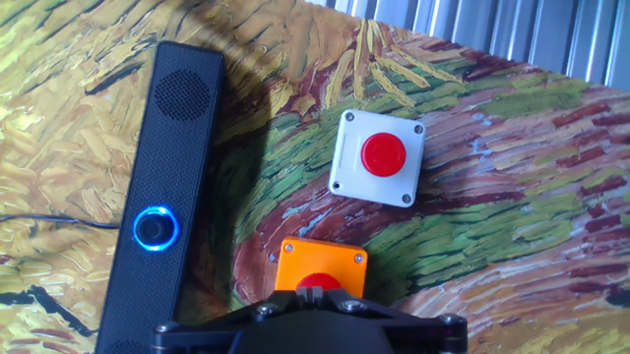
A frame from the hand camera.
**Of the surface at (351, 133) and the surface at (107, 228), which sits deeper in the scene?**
The surface at (107, 228), it's more distant.

